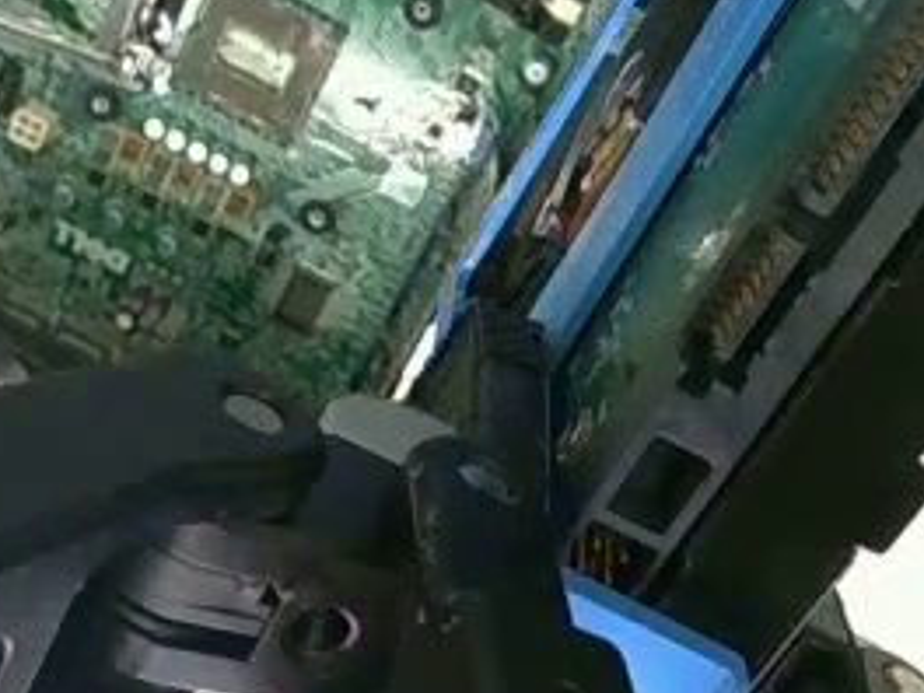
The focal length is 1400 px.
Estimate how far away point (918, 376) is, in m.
0.118
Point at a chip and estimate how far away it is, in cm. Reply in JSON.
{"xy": [260, 50], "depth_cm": 42.0}
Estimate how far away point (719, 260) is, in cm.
12.1
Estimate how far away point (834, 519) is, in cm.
12.4
